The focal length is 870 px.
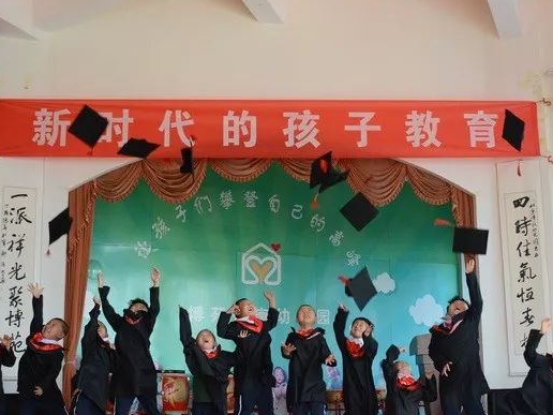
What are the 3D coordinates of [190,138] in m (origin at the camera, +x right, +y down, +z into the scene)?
(-0.77, -0.61, 7.91)

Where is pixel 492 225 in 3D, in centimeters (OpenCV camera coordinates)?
(195, 16, 783)

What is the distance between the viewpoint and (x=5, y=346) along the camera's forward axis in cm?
633

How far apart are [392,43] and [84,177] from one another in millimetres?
3110

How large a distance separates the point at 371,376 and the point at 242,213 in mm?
3984

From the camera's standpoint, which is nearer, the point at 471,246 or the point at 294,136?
the point at 471,246

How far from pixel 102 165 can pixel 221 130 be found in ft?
3.73

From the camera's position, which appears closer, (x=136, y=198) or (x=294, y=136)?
(x=294, y=136)

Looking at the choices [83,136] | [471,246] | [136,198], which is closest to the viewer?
[471,246]

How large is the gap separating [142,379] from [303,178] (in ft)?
9.35

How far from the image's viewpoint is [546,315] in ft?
24.7

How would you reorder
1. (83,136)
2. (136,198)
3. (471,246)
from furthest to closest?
(136,198), (83,136), (471,246)

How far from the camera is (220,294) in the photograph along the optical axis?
31.6 ft

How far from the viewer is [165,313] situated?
955 cm

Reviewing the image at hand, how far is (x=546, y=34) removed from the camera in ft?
26.8

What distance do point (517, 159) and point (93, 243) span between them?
4457 mm

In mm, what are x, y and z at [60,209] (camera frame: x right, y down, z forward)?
(-1929, 21, 7927)

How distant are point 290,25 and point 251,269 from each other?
2.82 meters

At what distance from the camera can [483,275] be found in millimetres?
7771

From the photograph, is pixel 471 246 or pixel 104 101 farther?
pixel 104 101

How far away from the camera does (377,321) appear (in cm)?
962

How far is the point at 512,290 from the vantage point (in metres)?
7.67

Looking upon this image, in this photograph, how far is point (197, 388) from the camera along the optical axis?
19.2ft
